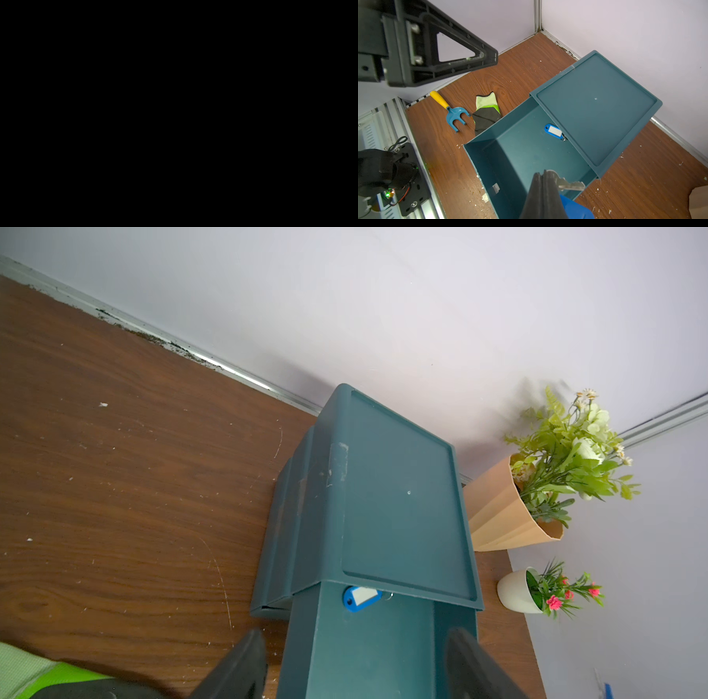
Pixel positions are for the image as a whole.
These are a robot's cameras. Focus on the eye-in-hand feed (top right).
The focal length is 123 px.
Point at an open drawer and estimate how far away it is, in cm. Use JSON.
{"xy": [490, 152], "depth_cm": 38.8}
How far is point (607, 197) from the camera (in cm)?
37.6
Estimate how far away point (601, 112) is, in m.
0.26
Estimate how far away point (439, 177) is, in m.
0.39
